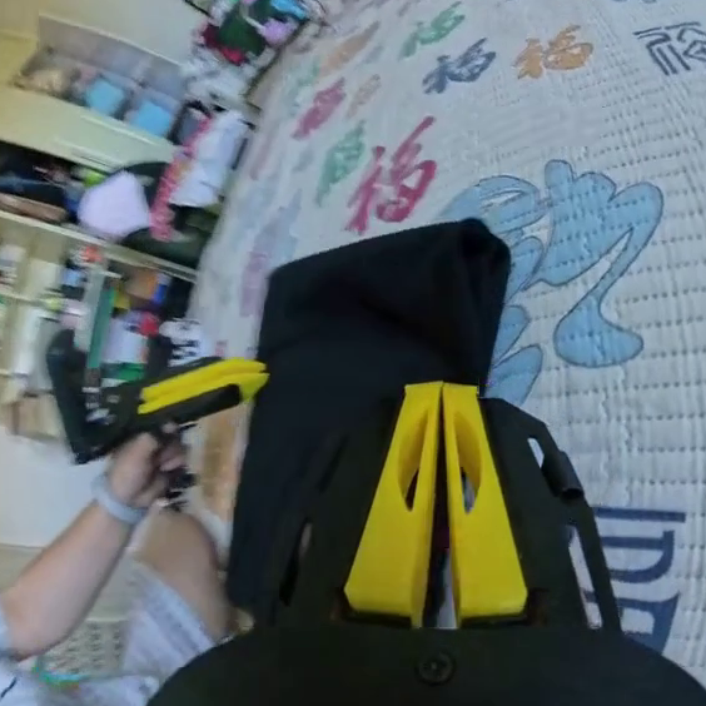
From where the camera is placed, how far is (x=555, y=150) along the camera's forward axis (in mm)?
188

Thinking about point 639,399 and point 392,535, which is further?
point 639,399

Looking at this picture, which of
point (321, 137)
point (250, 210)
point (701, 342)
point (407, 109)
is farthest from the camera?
point (250, 210)

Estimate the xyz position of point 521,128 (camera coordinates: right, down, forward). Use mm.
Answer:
(114, -173, 214)

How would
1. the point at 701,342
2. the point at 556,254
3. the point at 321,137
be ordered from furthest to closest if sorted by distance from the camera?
1. the point at 321,137
2. the point at 556,254
3. the point at 701,342

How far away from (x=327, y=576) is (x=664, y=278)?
0.609ft

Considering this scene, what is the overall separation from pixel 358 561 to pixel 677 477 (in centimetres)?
14.3

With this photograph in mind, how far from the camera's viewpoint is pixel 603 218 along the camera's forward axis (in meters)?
0.15

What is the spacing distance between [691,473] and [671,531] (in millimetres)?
28

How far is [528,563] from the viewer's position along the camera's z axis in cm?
5.4

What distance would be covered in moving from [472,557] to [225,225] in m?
1.00

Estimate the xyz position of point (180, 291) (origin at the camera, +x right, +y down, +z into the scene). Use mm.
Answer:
(-1284, -468, 2493)

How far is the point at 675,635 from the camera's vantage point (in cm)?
7.5

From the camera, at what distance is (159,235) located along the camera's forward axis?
1568mm

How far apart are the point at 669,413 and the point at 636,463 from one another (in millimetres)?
28

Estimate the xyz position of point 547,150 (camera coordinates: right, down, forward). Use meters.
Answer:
(0.122, -0.142, 0.192)

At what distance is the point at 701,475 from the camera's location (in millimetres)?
92

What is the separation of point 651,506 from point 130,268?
9.605ft

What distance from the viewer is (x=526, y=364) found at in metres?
0.17

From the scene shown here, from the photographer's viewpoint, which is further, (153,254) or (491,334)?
(153,254)

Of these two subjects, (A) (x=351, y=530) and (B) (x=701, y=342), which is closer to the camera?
(A) (x=351, y=530)

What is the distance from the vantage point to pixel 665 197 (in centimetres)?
12.7

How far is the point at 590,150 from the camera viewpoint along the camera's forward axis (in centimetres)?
16.8
